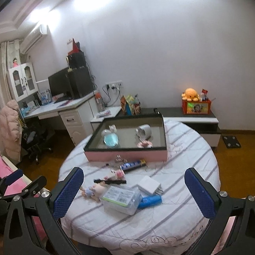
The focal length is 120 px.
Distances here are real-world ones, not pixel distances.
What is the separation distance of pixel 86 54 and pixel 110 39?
15.49 inches

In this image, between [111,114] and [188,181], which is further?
[111,114]

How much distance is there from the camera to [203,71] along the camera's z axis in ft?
3.68

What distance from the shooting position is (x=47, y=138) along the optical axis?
2150 mm

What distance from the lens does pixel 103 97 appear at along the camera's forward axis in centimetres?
167.0

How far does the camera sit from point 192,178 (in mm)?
86

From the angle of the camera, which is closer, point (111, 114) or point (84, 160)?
point (84, 160)

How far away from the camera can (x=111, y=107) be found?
1.70 metres

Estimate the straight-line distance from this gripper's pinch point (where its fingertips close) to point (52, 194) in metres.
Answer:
0.09

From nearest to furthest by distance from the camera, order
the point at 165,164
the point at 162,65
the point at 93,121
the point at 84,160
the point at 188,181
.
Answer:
the point at 188,181 < the point at 165,164 < the point at 84,160 < the point at 162,65 < the point at 93,121

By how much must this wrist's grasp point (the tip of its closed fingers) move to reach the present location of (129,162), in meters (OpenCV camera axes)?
(0.000, 0.069, 0.259)

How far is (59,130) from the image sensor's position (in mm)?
2390

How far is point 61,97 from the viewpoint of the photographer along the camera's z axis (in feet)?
5.71

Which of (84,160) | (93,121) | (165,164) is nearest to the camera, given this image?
(165,164)

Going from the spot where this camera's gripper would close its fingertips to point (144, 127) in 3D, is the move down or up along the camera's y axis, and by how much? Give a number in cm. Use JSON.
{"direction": "up", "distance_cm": 4.2}

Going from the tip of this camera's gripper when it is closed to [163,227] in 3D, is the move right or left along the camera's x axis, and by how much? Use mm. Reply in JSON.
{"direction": "right", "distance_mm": 68}

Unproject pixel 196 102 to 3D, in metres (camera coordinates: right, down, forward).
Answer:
(0.738, -0.280, 1.145)

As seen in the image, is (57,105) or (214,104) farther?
(57,105)

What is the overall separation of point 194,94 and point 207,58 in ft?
1.72

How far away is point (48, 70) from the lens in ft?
5.48

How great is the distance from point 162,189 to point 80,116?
1.23 meters

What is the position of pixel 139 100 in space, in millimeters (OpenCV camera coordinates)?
(161, -354, 1554)

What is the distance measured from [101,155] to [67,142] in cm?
187.4

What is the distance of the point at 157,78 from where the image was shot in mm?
1348

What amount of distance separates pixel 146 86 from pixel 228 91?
1112 millimetres

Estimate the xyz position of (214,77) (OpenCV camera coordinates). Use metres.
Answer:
(1.044, -0.631, 1.100)

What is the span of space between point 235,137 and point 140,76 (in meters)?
1.60
